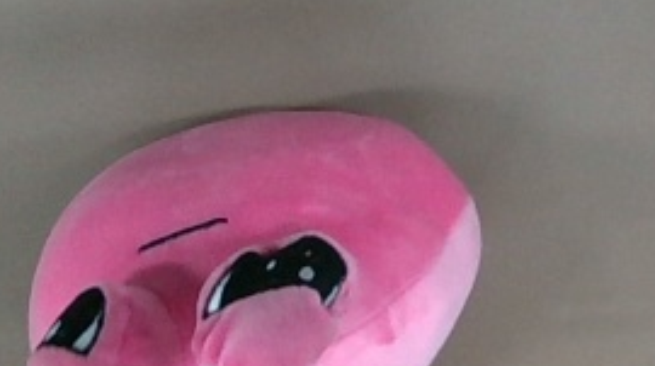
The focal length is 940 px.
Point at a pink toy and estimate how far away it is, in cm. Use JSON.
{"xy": [251, 287], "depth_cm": 28.7}
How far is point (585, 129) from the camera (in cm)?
45.5
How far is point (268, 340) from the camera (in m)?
0.274
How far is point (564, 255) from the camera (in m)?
0.470
